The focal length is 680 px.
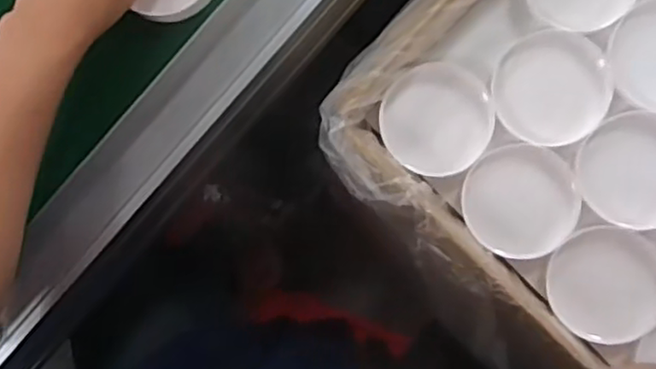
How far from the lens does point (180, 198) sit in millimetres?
531

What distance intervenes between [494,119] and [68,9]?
285 mm

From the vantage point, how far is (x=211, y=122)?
46.8 centimetres

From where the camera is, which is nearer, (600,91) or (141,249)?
(600,91)

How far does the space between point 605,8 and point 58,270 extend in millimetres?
411

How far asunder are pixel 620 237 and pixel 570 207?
1.51 inches

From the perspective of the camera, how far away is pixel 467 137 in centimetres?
47.0

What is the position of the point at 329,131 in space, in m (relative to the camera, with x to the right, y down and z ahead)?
(0.001, -0.035, 0.450)

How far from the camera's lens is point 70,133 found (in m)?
0.487

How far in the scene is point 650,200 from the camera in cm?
45.1

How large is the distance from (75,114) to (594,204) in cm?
36.9

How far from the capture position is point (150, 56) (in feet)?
1.589

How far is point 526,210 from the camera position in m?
0.468

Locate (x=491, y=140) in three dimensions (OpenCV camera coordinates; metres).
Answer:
(0.115, -0.031, 0.474)

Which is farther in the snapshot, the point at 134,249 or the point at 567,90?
the point at 134,249

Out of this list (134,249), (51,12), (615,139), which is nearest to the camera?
(51,12)

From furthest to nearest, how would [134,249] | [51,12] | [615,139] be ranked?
[134,249] → [615,139] → [51,12]

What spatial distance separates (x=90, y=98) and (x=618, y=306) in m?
0.396

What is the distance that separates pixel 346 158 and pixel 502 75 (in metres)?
0.126

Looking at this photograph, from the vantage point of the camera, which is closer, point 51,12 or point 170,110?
point 51,12

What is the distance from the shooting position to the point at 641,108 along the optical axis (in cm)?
45.1

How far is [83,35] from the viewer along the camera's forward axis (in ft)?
1.386

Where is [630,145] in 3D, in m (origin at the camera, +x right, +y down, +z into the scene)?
(0.204, -0.026, 0.455)
